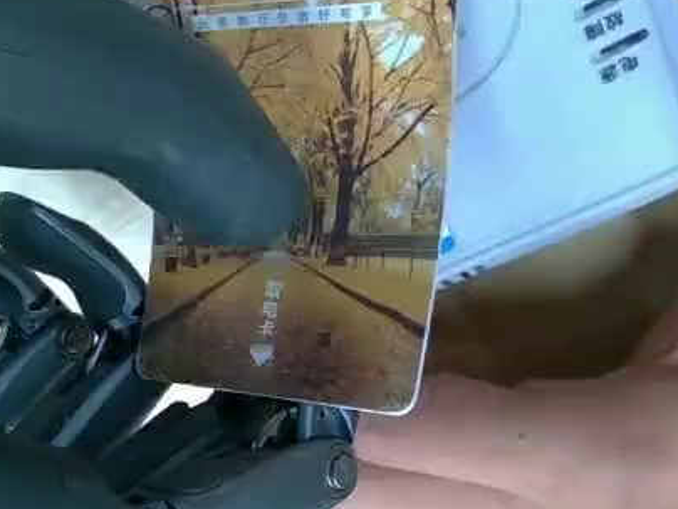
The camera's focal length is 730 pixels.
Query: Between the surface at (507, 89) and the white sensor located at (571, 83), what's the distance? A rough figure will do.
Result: 1 centimeter
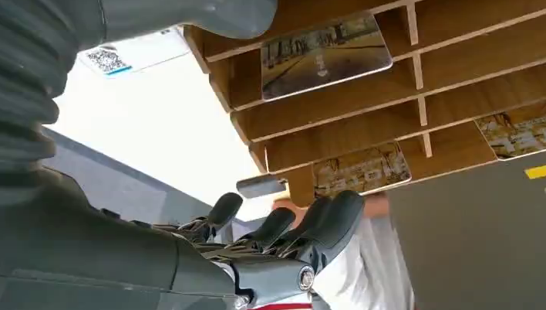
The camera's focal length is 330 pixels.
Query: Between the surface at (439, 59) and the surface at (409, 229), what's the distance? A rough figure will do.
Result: 22 centimeters
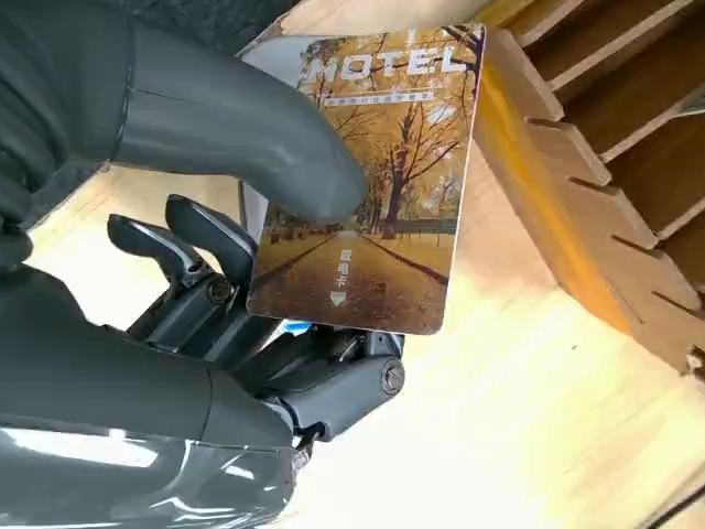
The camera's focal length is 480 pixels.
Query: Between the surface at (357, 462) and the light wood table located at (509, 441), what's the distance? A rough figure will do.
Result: 10 centimeters
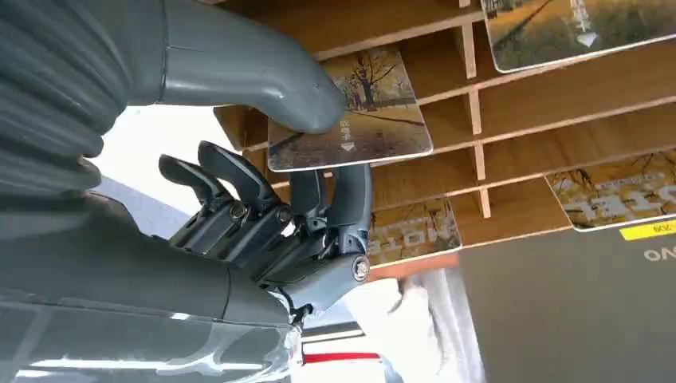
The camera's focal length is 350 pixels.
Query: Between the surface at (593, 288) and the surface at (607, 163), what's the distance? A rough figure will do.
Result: 19 centimeters
